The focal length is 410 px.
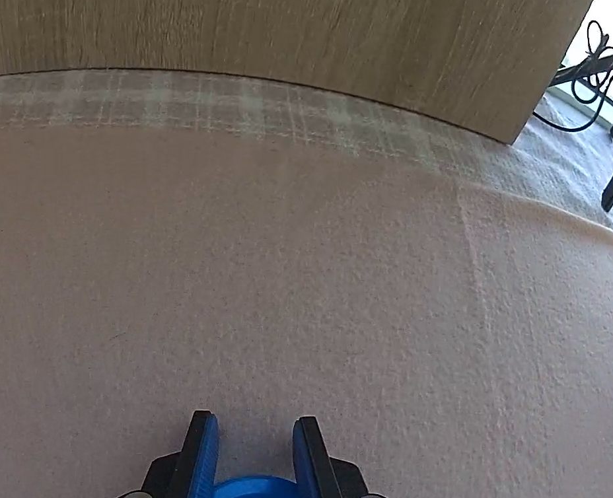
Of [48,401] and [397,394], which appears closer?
[48,401]

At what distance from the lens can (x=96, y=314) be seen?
12.5 centimetres

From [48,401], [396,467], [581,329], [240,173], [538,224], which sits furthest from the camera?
[538,224]

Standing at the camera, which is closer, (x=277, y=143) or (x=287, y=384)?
(x=287, y=384)

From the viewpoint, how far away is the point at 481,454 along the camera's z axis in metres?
0.139

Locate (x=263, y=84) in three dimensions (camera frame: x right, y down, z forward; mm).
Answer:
(-21, -91, 210)

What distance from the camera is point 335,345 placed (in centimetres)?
14.4

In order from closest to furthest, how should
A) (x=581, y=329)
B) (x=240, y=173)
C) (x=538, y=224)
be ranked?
(x=240, y=173), (x=581, y=329), (x=538, y=224)

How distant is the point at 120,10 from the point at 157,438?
0.193m

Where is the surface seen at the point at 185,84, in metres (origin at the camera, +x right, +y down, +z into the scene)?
(-0.060, -0.088, 0.195)

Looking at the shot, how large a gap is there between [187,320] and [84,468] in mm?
61

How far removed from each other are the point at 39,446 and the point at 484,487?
0.166 metres

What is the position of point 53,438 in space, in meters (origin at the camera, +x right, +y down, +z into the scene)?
(-0.079, 0.058, 0.099)

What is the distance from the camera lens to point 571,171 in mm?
281

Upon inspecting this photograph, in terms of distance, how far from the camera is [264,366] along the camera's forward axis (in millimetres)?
133

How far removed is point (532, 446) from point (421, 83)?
0.197 m

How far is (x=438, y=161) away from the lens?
21.9 centimetres

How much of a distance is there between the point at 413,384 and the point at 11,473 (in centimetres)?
14.7

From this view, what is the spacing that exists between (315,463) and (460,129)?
22.7 centimetres

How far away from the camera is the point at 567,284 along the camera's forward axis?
8.10 inches

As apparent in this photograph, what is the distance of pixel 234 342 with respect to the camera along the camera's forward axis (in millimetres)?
134

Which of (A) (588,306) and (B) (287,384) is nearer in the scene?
(B) (287,384)

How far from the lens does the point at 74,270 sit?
130 millimetres
